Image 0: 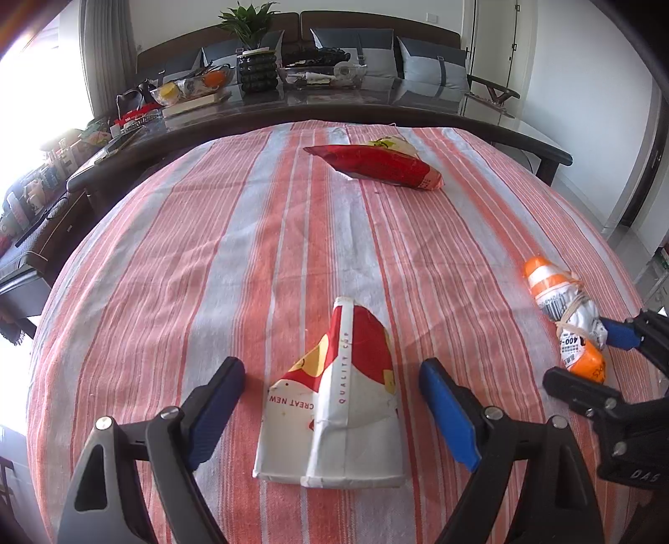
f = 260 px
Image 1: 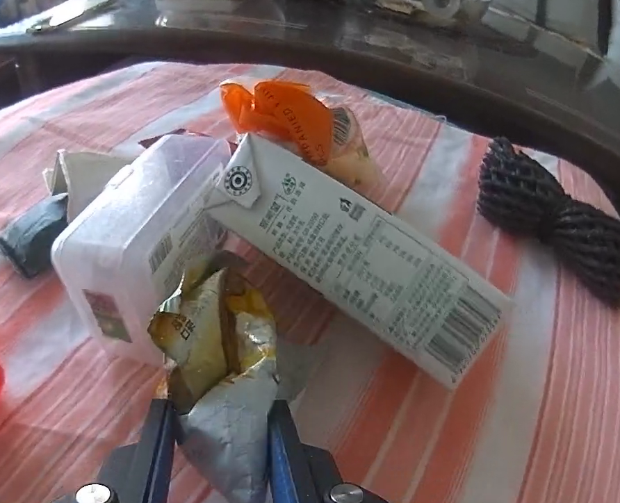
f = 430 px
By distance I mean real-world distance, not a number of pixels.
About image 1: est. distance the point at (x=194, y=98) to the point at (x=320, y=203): 239 mm.
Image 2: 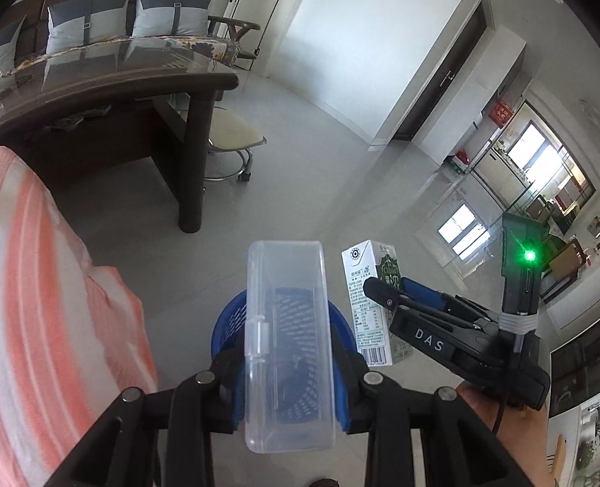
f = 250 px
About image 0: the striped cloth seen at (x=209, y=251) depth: 167 mm.
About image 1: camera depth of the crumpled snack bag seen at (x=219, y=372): 111 mm.
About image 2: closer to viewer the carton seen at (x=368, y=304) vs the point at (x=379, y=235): The carton seen at (x=368, y=304).
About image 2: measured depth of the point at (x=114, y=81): 266 mm.
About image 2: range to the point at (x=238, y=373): 77 mm.
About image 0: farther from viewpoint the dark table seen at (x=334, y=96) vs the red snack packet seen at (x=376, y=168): The dark table.
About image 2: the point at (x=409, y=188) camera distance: 1698 mm.
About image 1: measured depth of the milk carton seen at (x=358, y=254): 149 mm.
